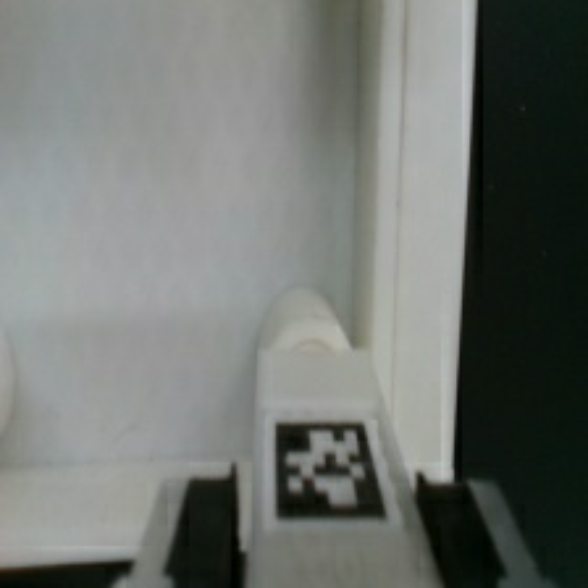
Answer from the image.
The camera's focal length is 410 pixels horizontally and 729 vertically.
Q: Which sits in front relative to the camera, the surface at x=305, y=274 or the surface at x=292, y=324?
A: The surface at x=292, y=324.
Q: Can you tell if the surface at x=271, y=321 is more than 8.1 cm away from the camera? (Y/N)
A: Y.
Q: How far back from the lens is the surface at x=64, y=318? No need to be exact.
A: Approximately 14 cm.
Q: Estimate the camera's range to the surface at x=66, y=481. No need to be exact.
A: Approximately 14 cm.
